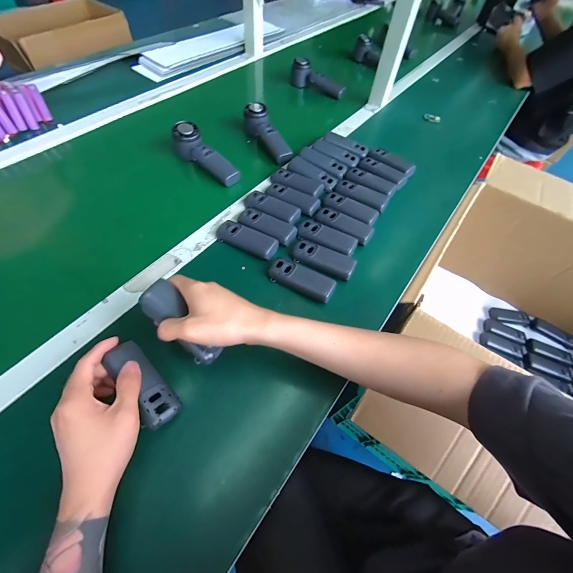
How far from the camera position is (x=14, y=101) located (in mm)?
573

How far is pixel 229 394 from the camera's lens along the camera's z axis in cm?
40.6

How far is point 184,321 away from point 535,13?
151.1cm

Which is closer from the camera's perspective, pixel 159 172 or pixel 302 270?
pixel 302 270

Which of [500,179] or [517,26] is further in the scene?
[517,26]

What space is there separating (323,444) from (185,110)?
1.22 metres

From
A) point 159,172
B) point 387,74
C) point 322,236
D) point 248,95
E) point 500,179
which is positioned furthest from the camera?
point 159,172

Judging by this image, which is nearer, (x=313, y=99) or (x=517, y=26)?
(x=313, y=99)

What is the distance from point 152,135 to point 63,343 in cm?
85.5

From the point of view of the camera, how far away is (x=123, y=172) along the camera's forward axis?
100.1cm

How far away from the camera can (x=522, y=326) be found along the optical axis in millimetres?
767

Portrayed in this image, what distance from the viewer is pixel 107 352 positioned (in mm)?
330

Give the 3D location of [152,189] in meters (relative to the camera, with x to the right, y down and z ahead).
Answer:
(-0.505, -0.366, 1.071)

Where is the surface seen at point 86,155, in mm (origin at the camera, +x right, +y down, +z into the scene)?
(-638, -419, 909)

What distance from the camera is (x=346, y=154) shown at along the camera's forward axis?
0.61 metres

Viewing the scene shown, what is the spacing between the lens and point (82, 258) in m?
1.03

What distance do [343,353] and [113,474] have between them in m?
0.25

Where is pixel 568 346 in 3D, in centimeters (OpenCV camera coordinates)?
(73.3, 15.6, 73.8)

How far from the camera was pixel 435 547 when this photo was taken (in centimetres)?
34.2

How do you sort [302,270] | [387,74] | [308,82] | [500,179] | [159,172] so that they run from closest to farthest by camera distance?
[302,270] < [500,179] < [387,74] < [308,82] < [159,172]

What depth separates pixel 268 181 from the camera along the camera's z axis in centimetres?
56.8

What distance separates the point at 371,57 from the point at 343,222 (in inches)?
28.78

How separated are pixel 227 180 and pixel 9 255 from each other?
80.0 cm
